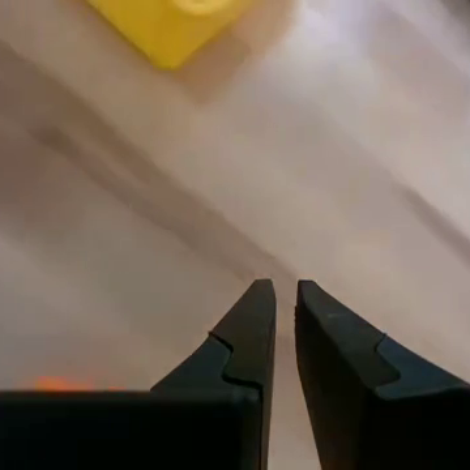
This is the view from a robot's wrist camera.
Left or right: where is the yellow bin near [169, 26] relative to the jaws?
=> The lateral correction needed for the yellow bin near [169, 26] is to the left.
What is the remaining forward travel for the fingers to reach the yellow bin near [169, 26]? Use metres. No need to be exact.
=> The axial distance from the jaws to the yellow bin near [169, 26] is 0.06 metres.
